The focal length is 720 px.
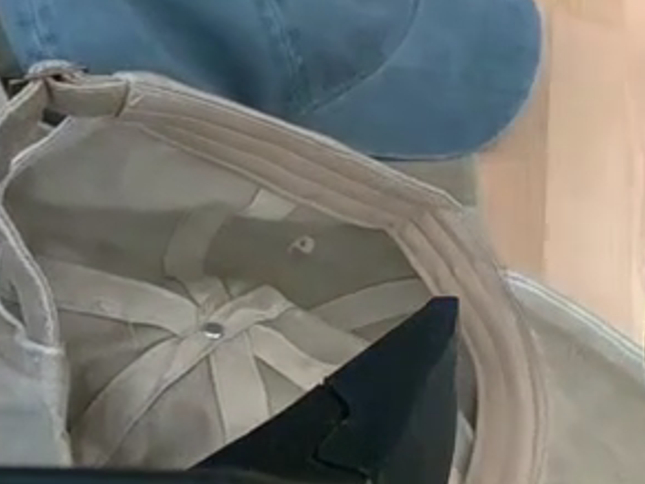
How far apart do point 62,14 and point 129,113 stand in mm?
61

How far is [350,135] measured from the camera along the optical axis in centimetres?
30.7

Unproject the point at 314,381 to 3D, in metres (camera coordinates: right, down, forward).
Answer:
(-0.001, 0.046, 0.248)

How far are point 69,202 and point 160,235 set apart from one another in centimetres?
3.5

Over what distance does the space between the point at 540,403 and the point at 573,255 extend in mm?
101

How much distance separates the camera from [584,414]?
0.253 m

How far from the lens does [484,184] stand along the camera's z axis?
13.48 inches

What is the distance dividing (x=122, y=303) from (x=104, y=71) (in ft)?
0.248

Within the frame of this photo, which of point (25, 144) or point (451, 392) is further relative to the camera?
point (25, 144)

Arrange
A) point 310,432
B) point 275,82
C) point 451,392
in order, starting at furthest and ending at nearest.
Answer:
point 275,82 > point 451,392 > point 310,432

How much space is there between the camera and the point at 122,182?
23.3 centimetres

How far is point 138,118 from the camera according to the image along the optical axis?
0.689ft

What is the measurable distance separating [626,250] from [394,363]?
29.6cm

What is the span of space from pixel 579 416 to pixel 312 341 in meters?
0.101

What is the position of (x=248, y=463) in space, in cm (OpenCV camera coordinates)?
(-0.6, 1.9, 6.4)

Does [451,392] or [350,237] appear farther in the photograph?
[350,237]

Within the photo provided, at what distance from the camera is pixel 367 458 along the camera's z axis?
6.3cm

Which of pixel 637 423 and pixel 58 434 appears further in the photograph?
pixel 637 423

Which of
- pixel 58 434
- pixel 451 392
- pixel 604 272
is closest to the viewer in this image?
pixel 451 392

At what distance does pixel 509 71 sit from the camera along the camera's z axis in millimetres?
331

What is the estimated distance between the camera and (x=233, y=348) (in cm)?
24.7

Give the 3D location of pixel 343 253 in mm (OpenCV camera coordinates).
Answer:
(9, 4, 273)

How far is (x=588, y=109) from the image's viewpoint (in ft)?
1.236
